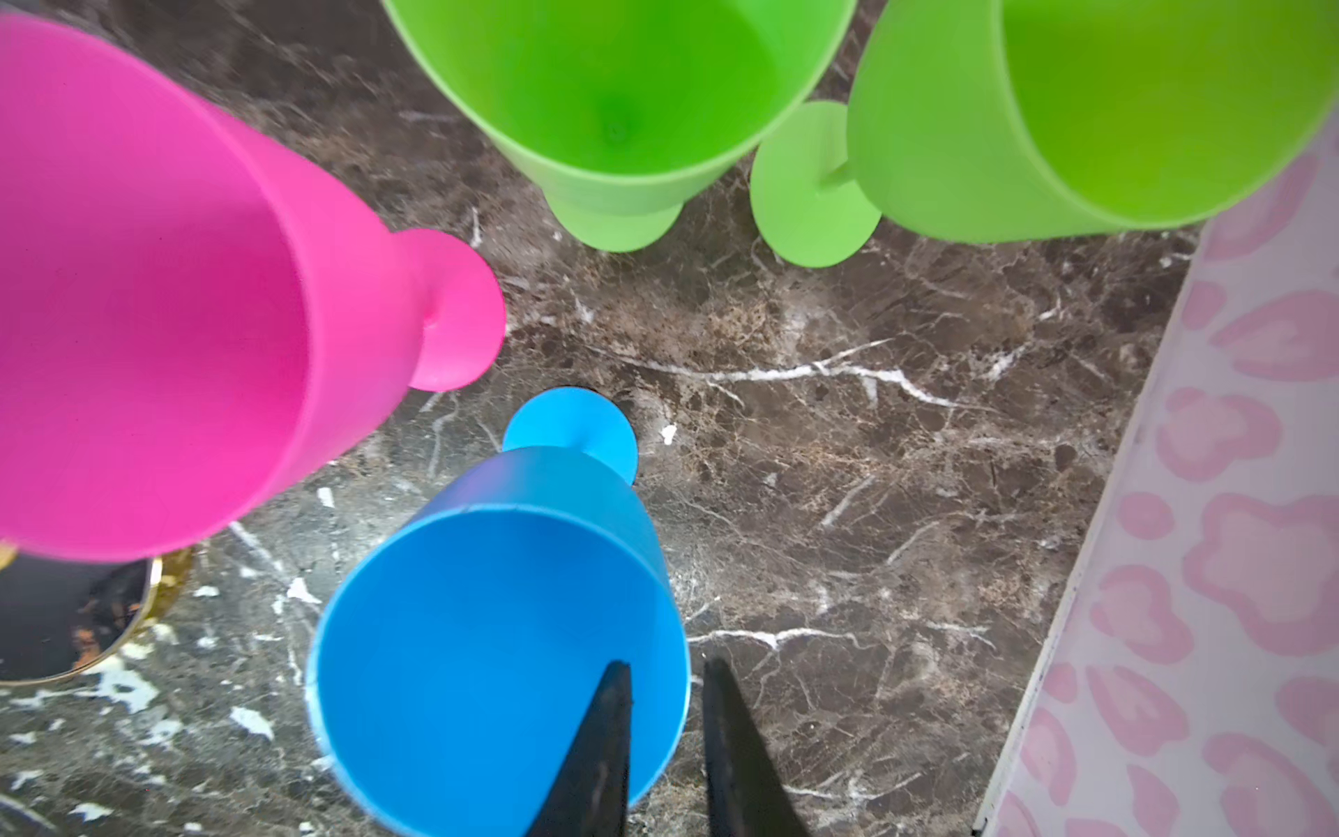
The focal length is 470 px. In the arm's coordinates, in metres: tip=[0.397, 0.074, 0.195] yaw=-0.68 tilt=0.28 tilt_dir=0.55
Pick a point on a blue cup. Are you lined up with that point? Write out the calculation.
Blue cup: pixel (485, 643)
Going straight down, the gripper lands at: (629, 451)
Offset right in the image ≈ -0.052 m
Offset up in the image ≈ -0.031 m
Image right, in the arm's axes = (cos(yaw), sin(yaw)) = (cos(-0.68), sin(-0.68)) = (0.778, -0.629)
Image up, in the arm's axes = (-sin(yaw), cos(yaw)) = (0.629, 0.778)
Move = offset right · image right + offset up · image up = -0.052 · (0.778, -0.629) + (-0.031) · (0.629, 0.778) = (-0.060, 0.009) m
Goal = tip + move = (0.397, 0.074) + (-0.060, 0.009) = (0.337, 0.083) m
Distance to move = √((-0.060)² + 0.009²) = 0.061 m
Lined up (within 0.02 m)? 0.061 ≥ 0.02, so no
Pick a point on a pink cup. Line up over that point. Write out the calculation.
Pink cup: pixel (137, 405)
Going straight down, the gripper lands at: (629, 451)
Offset right in the image ≈ -0.121 m
Offset up in the image ≈ 0.050 m
Image right, in the arm's axes = (cos(yaw), sin(yaw)) = (cos(-0.68), sin(-0.68)) = (0.778, -0.629)
Image up, in the arm's axes = (-sin(yaw), cos(yaw)) = (0.629, 0.778)
Move = offset right · image right + offset up · image up = -0.121 · (0.778, -0.629) + 0.050 · (0.629, 0.778) = (-0.063, 0.115) m
Goal = tip + move = (0.397, 0.074) + (-0.063, 0.115) = (0.334, 0.189) m
Distance to move = √((-0.063)² + 0.115²) = 0.131 m
Lined up already (within 0.02 m)? 0.131 ≥ 0.02, so no
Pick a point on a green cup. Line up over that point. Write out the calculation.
Green cup: pixel (1160, 132)
Going straight down, the gripper lands at: (629, 451)
Offset right in the image ≈ 0.128 m
Offset up in the image ≈ 0.112 m
Image right, in the arm's axes = (cos(yaw), sin(yaw)) = (cos(-0.68), sin(-0.68)) = (0.778, -0.629)
Image up, in the arm's axes = (-sin(yaw), cos(yaw)) = (0.629, 0.778)
Move = offset right · image right + offset up · image up = 0.128 · (0.778, -0.629) + 0.112 · (0.629, 0.778) = (0.170, 0.007) m
Goal = tip + move = (0.397, 0.074) + (0.170, 0.007) = (0.567, 0.081) m
Distance to move = √(0.170² + 0.007²) = 0.170 m
Lined up already (within 0.02 m)? 0.170 ≥ 0.02, so no
